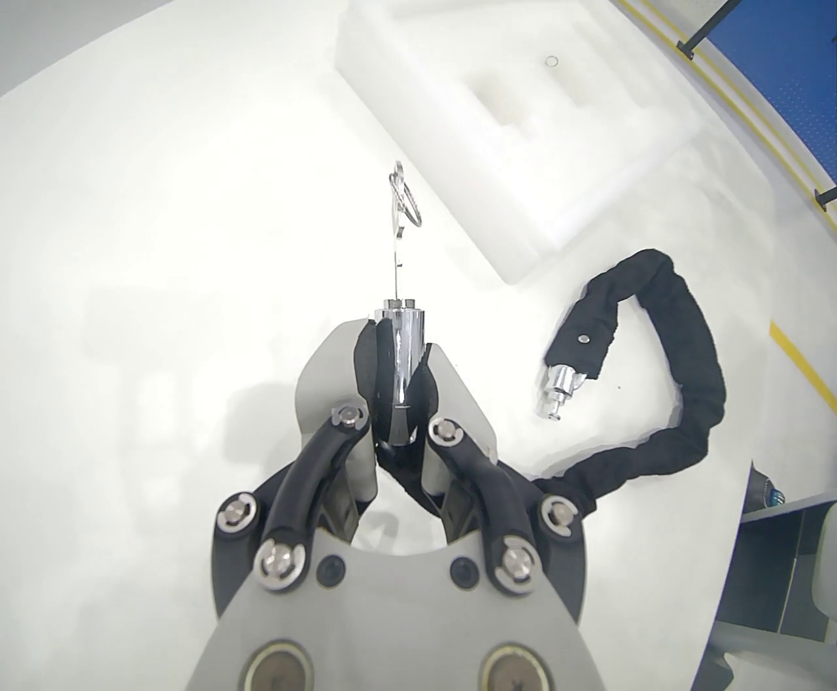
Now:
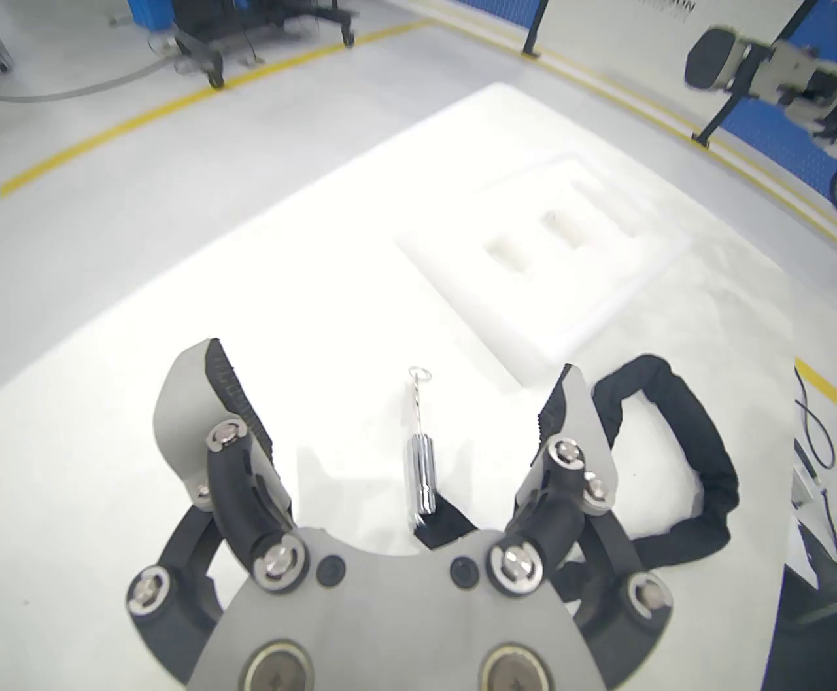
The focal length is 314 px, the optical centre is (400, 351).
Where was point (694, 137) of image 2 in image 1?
[680, 46]
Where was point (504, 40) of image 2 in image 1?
out of view
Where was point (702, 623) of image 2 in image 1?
[674, 540]
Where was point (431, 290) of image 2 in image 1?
[391, 146]
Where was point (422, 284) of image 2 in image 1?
[377, 136]
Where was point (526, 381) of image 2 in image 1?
[511, 276]
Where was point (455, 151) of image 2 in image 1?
out of view
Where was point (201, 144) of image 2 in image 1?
out of view
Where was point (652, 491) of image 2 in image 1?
[636, 405]
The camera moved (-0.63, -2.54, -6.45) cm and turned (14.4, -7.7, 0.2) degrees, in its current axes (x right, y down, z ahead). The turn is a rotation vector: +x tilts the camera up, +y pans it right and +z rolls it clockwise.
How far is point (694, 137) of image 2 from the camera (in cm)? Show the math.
Match in image 1: (680, 46)
Lens distortion: too large to triangulate
Depth by eye ≈ 208.8 cm
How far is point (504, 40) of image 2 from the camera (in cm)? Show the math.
Match in image 1: out of view, so can't triangulate
Depth by eye ≈ 234.4 cm
